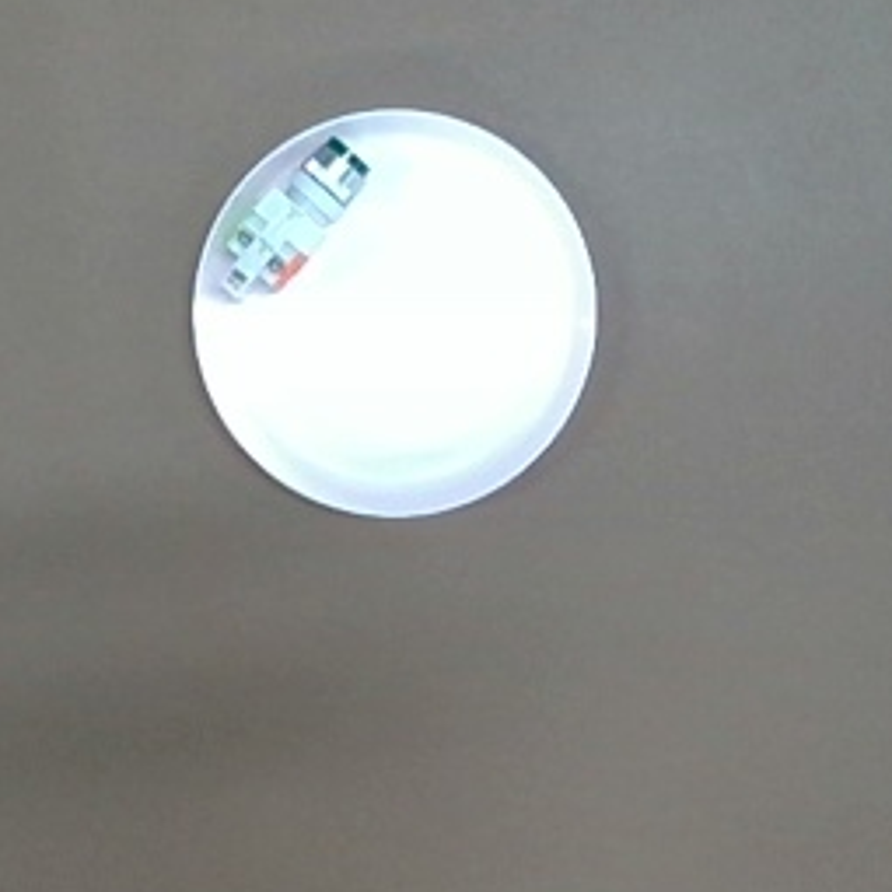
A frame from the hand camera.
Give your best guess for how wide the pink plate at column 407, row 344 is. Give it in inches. 7.3 inches
